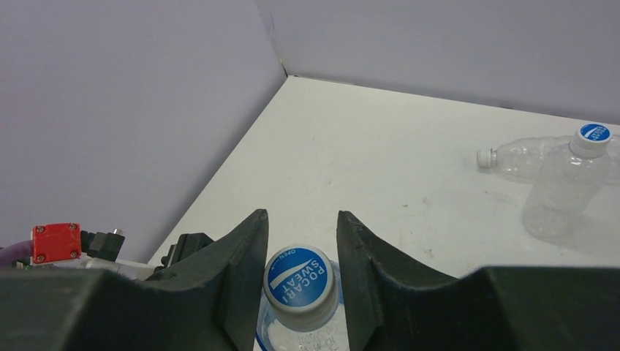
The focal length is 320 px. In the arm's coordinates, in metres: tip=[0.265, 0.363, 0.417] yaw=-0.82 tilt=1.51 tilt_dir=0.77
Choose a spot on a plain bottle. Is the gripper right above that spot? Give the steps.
Plain bottle: pixel (573, 173)
Going straight down, the gripper lands at: (389, 345)
Error right in the picture ≈ 0.252 m
Error up in the picture ≈ 0.147 m
Picture right, in the arm's axes = (cos(yaw), sin(yaw)) = (cos(-0.82), sin(-0.82)) = (0.682, -0.731)
Picture up, in the arm's axes = (-sin(yaw), cos(yaw)) = (0.731, 0.682)
Move = error right * picture right + error up * picture up = 0.252 * (0.682, -0.731) + 0.147 * (0.731, 0.682) = (0.279, -0.084) m
Target = tip + move = (0.265, 0.363) + (0.279, -0.084) = (0.544, 0.279) m
Distance to move = sqrt(0.279^2 + (-0.084)^2) = 0.291 m
Lined up (within 0.02 m)? 0.291 >= 0.02, so no
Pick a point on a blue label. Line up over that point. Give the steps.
Blue label: pixel (297, 270)
Going straight down, the gripper lands at: (389, 345)
Error right in the picture ≈ 0.000 m
Error up in the picture ≈ -0.027 m (as if seen from straight overhead; perspective puts the point's pixel above the landing spot)
Picture right, in the arm's axes = (cos(yaw), sin(yaw)) = (cos(-0.82), sin(-0.82)) = (0.682, -0.731)
Picture up, in the arm's axes = (-sin(yaw), cos(yaw)) = (0.731, 0.682)
Move = error right * picture right + error up * picture up = 0.000 * (0.682, -0.731) + (-0.027) * (0.731, 0.682) = (-0.020, -0.018) m
Target = tip + move = (0.265, 0.363) + (-0.020, -0.018) = (0.245, 0.345) m
Distance to move = sqrt((-0.020)^2 + (-0.018)^2) = 0.027 m
Lined up before the move (within 0.02 m)? 0.027 >= 0.02, so no
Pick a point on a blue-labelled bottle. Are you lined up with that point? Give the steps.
Blue-labelled bottle: pixel (302, 323)
Going straight down, the gripper lands at: (389, 345)
Error right in the picture ≈ -0.001 m
Error up in the picture ≈ -0.046 m (as if seen from straight overhead; perspective puts the point's pixel above the landing spot)
Picture right, in the arm's axes = (cos(yaw), sin(yaw)) = (cos(-0.82), sin(-0.82)) = (0.682, -0.731)
Picture up, in the arm's axes = (-sin(yaw), cos(yaw)) = (0.731, 0.682)
Move = error right * picture right + error up * picture up = -0.001 * (0.682, -0.731) + (-0.046) * (0.731, 0.682) = (-0.034, -0.031) m
Target = tip + move = (0.265, 0.363) + (-0.034, -0.031) = (0.231, 0.332) m
Distance to move = sqrt((-0.034)^2 + (-0.031)^2) = 0.046 m
Lined up (within 0.02 m)? 0.046 >= 0.02, so no
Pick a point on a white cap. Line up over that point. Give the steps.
White cap: pixel (593, 135)
Going straight down, the gripper lands at: (389, 345)
Error right in the picture ≈ 0.259 m
Error up in the picture ≈ 0.158 m
Picture right, in the arm's axes = (cos(yaw), sin(yaw)) = (cos(-0.82), sin(-0.82)) = (0.682, -0.731)
Picture up, in the arm's axes = (-sin(yaw), cos(yaw)) = (0.731, 0.682)
Move = error right * picture right + error up * picture up = 0.259 * (0.682, -0.731) + 0.158 * (0.731, 0.682) = (0.292, -0.082) m
Target = tip + move = (0.265, 0.363) + (0.292, -0.082) = (0.557, 0.281) m
Distance to move = sqrt(0.292^2 + (-0.082)^2) = 0.303 m
Lined up before the move (within 0.02 m)? 0.303 >= 0.02, so no
